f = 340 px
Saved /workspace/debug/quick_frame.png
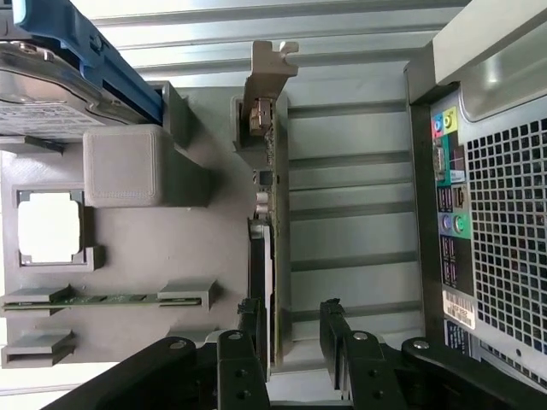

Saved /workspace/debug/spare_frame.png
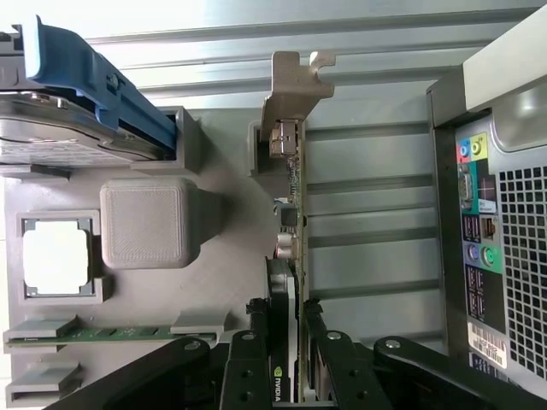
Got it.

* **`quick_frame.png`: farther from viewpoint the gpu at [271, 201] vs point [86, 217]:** Point [86, 217].
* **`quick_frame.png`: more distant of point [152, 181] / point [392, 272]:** Point [392, 272].
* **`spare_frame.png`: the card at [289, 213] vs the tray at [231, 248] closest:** The card.
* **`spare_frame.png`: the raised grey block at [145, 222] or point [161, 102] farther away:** Point [161, 102].
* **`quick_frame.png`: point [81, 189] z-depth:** 24.4 cm.
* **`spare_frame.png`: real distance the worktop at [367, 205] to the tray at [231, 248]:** 10.6 cm.
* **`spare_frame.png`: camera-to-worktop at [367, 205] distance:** 25.1 cm.
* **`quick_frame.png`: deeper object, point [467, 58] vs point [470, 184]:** Point [470, 184].
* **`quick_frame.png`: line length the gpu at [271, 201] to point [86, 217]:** 15.3 cm.
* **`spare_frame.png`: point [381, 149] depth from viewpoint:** 25.1 cm.
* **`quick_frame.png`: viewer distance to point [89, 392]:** 7.7 cm.
